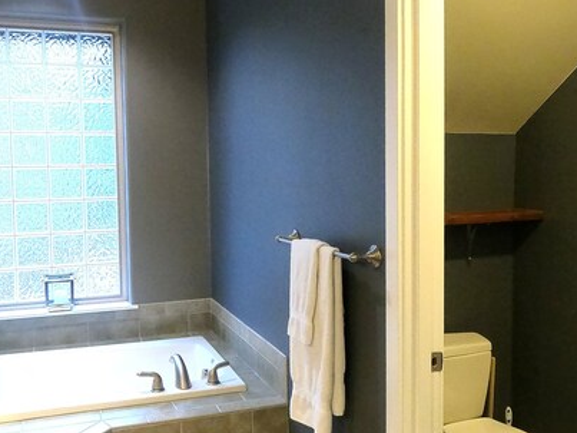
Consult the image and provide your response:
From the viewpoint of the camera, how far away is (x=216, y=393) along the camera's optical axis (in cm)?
241

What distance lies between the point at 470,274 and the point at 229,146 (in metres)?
1.36

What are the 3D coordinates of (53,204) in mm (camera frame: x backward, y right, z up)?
(-3152, -1381, 71)

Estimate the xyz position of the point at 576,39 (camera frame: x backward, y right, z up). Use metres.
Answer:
(-2.29, 1.13, 0.70)

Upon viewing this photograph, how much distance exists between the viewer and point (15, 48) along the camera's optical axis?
300 cm

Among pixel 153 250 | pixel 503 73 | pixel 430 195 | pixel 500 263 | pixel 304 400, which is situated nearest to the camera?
pixel 430 195

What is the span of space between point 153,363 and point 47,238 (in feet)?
3.15

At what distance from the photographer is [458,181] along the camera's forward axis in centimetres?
264

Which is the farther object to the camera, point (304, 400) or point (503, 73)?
point (503, 73)

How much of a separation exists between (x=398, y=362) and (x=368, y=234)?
376mm

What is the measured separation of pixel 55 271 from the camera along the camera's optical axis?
3.18 meters

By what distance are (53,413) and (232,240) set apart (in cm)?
123

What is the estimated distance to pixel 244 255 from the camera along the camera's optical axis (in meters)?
2.84

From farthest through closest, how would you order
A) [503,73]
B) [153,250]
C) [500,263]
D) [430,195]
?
[153,250] > [500,263] > [503,73] > [430,195]

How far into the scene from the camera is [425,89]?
1494 millimetres

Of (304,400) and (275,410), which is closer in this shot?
(304,400)

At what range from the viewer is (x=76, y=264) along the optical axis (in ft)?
10.6

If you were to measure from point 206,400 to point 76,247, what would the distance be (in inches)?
55.0

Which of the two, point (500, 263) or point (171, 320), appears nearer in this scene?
point (500, 263)

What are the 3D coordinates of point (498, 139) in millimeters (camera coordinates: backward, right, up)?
(-2724, 988, 364)

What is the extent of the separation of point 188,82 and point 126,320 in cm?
147

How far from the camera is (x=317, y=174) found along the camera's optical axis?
2.02 meters

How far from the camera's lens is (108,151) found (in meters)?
3.24
